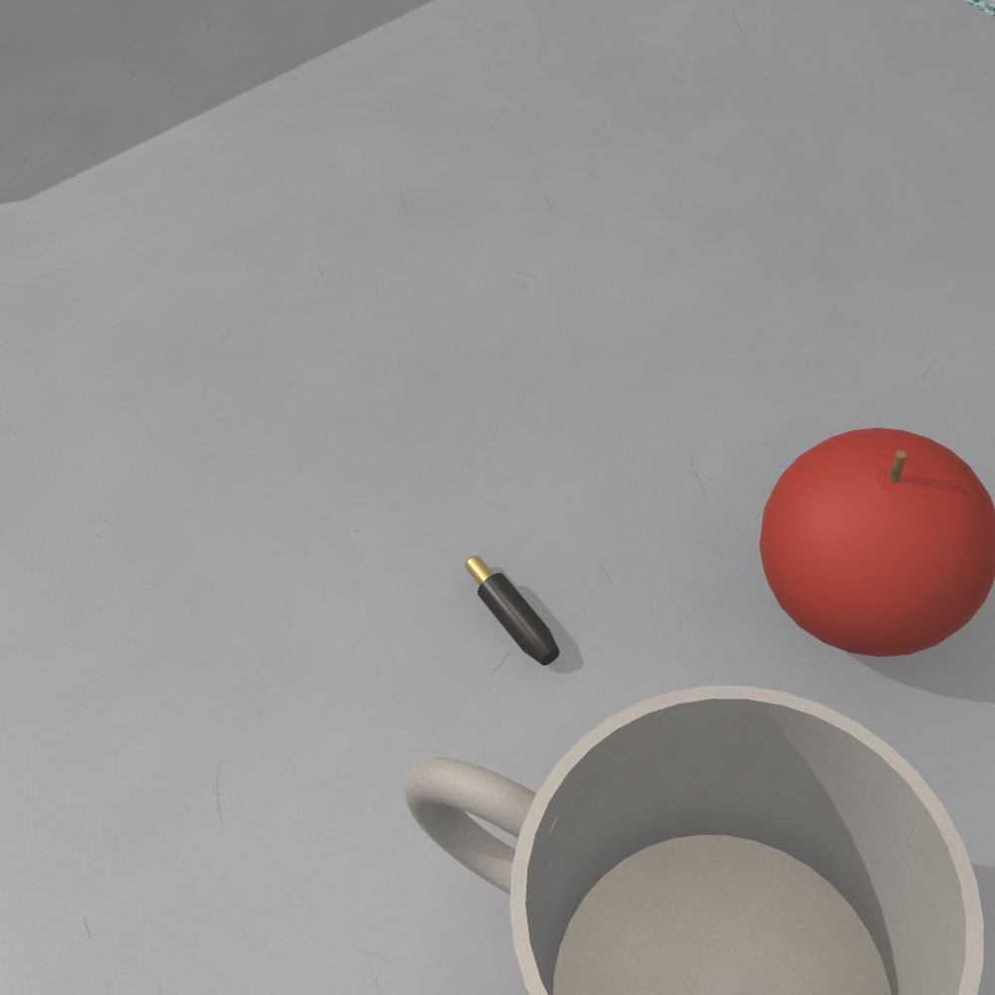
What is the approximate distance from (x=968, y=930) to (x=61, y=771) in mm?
245

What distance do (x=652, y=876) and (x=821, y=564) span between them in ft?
0.295

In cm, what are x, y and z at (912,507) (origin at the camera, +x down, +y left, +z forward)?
(0.3, -10.3, 29.7)

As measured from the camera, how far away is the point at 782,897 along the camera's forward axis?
296mm

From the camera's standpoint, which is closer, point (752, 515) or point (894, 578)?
point (894, 578)

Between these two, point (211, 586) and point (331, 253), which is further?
point (331, 253)

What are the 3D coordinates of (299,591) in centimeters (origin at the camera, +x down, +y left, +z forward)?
(2.9, 6.1, 36.9)

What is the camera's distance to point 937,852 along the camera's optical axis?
228 mm

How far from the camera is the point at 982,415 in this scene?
15.01 inches

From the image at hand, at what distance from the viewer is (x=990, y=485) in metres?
0.366

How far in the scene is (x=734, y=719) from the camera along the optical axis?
0.252 meters

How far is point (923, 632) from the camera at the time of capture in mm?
303

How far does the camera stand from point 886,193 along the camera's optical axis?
1.463ft

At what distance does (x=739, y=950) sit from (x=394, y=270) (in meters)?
0.270

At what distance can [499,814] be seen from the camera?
246mm

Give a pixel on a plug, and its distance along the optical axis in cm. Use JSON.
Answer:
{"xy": [513, 613], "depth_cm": 34.5}

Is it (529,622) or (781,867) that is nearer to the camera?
(781,867)

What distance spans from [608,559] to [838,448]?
8.1 centimetres
